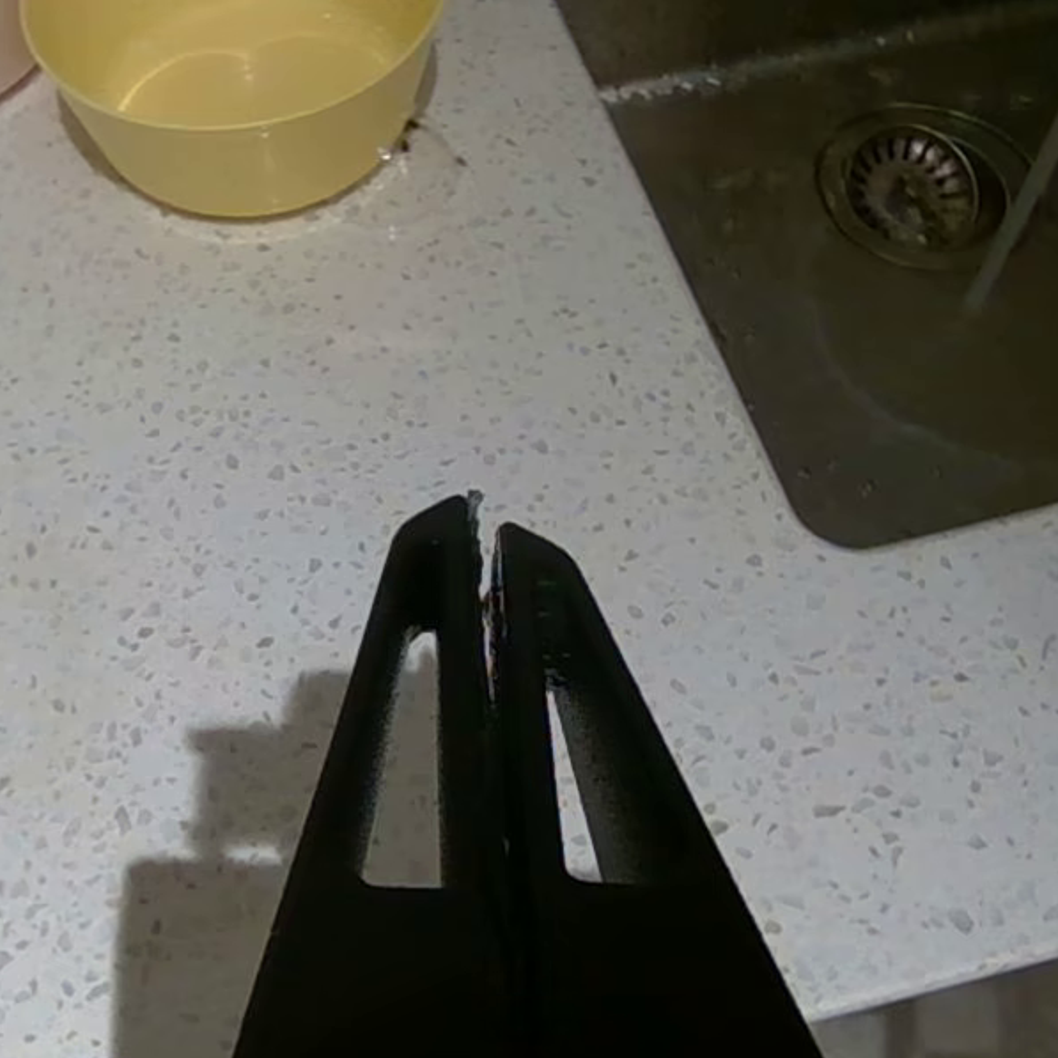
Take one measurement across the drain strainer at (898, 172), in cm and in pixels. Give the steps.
True size ≈ 10.3 cm
Edge pixels: (831, 139), (998, 223)
Size in the image = √((998 - 831)² + (223 - 139)²) = 187 px
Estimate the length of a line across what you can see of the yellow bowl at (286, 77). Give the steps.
True size ≈ 10.8 cm
Edge pixels: (54, 77), (422, 77)
Size in the image = 422 - 54 = 368 px
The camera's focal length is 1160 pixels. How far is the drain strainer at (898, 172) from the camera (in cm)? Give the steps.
Depth = focal length · true size / size in the image = 1160 · 10.3 / 187 = 63.9 cm
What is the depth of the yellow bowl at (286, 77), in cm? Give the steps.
Depth = focal length · true size / size in the image = 1160 · 10.8 / 368 = 34.0 cm
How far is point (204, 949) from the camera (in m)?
0.261
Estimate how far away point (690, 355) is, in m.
0.324
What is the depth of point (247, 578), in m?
0.301
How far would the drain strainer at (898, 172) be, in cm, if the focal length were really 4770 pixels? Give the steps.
Depth = focal length · true size / size in the image = 4770 · 10.3 / 187 = 262.7 cm
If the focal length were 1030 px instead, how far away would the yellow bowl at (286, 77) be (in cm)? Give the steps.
Depth = focal length · true size / size in the image = 1030 · 10.8 / 368 = 30.2 cm
